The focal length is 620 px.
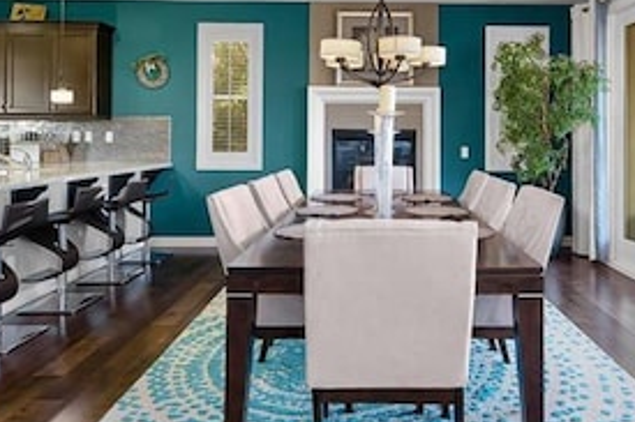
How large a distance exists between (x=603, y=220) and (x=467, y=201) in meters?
2.11

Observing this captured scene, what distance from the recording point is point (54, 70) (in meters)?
6.44

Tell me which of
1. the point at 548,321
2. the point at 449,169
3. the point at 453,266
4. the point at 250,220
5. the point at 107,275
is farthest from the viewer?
the point at 449,169

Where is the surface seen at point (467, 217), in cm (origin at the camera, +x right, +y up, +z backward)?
(81, -3, -328)

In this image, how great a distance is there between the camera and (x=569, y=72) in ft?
17.7

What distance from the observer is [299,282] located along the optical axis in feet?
7.34

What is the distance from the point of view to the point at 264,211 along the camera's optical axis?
346cm

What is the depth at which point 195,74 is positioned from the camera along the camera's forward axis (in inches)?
262

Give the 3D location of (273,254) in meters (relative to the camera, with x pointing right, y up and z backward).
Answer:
(-0.16, -0.15, -2.45)

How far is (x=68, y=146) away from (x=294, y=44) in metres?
2.67

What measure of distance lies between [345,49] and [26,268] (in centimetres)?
283

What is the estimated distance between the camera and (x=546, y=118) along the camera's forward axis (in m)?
5.57

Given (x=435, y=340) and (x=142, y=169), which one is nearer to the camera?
(x=435, y=340)

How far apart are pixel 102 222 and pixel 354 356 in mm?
3491

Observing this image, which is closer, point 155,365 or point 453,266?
point 453,266

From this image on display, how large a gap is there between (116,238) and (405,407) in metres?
3.07

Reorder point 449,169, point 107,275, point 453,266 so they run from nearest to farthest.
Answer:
point 453,266, point 107,275, point 449,169

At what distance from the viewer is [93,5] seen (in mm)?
6652

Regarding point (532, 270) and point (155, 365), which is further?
point (155, 365)

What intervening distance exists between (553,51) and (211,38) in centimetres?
366

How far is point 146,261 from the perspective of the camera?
5895mm

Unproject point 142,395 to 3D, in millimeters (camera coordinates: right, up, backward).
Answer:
(-780, -816, -3076)

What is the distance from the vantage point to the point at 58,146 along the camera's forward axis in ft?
22.7
